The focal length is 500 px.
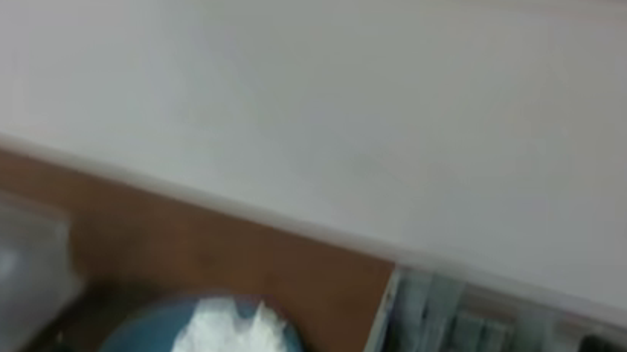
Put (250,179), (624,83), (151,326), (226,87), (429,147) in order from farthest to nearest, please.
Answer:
(250,179) → (226,87) → (429,147) → (151,326) → (624,83)

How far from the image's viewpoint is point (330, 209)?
26.50 inches

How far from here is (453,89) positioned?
52.7 cm

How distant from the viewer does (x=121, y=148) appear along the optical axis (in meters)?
0.756

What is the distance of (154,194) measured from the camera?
0.764 metres

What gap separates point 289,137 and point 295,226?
0.143 metres

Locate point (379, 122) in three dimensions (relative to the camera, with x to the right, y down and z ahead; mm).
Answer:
(76, -62, 580)

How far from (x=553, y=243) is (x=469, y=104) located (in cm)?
20.1

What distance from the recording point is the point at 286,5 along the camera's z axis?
0.547m

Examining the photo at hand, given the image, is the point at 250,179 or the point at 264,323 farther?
the point at 250,179

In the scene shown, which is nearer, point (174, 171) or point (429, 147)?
point (429, 147)

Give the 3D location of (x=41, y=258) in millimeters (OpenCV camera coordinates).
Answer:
(-329, 100, 596)

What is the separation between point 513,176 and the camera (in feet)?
1.818

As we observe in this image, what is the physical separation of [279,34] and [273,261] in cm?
28.7

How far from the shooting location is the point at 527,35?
477 mm

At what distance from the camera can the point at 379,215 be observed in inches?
25.54

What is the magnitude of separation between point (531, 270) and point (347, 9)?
0.384 m

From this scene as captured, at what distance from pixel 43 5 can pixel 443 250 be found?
61.8cm

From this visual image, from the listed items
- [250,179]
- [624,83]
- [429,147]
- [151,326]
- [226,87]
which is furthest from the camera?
[250,179]

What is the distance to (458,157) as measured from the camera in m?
0.566

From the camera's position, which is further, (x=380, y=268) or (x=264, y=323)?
(x=380, y=268)

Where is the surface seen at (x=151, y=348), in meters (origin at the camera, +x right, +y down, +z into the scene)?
(-0.168, 0.180, 0.507)

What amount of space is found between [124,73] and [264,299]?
0.358 metres
